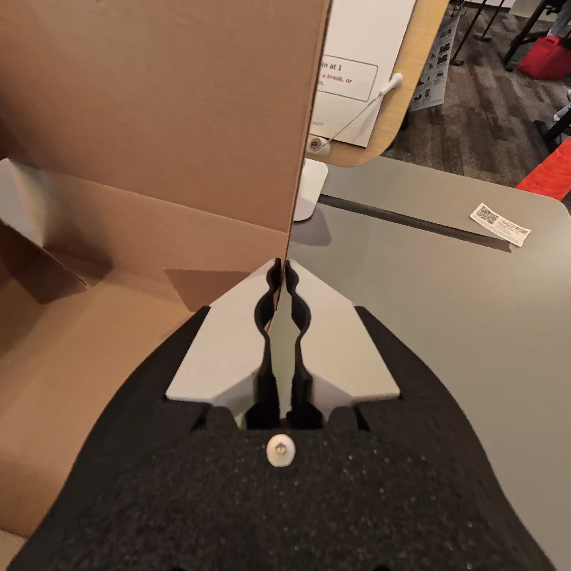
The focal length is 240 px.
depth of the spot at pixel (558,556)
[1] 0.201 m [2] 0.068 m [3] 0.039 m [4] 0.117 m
1
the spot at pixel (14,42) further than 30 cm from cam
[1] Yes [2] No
2
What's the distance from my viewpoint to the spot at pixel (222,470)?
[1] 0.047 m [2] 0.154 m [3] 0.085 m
1
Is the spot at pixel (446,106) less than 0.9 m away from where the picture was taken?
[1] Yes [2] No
2
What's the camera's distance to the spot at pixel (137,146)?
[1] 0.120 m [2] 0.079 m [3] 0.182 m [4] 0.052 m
3
